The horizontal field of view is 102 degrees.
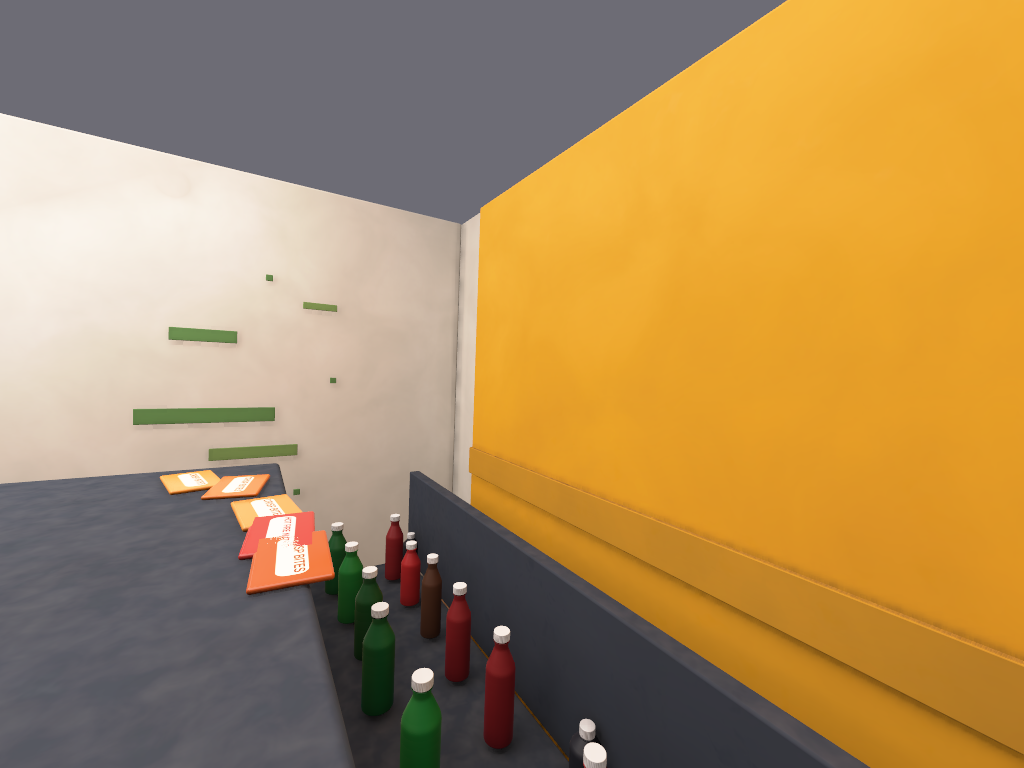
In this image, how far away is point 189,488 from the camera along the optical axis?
1065mm

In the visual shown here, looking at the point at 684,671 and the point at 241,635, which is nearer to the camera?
the point at 241,635

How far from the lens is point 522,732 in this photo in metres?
0.865

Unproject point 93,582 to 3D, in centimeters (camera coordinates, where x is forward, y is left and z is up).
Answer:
(62.6, 63.1, -29.9)

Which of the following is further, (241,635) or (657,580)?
(657,580)

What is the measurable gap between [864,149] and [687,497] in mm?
623

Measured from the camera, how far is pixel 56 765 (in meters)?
0.345

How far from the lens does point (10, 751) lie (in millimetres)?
355

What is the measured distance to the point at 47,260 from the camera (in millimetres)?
1415

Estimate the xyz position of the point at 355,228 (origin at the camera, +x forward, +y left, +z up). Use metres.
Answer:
(1.932, 0.729, 0.724)

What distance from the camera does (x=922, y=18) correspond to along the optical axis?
1.773 feet

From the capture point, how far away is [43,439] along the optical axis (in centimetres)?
142.9

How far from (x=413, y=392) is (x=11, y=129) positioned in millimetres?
1623

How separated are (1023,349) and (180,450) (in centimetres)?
222.6

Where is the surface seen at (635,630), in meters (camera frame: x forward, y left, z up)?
(0.674, -0.201, -0.401)

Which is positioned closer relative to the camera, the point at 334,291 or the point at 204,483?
the point at 204,483

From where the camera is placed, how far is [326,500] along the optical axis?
6.294 feet

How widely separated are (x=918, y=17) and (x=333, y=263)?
1904 mm

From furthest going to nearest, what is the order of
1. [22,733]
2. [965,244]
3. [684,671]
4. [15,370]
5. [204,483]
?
[15,370] > [204,483] > [684,671] > [965,244] > [22,733]

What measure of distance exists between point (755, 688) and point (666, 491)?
346mm

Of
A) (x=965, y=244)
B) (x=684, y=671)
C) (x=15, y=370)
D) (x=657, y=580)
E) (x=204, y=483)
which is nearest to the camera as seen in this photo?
(x=965, y=244)

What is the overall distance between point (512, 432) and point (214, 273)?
1.365 meters

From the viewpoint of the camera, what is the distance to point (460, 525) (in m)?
1.239
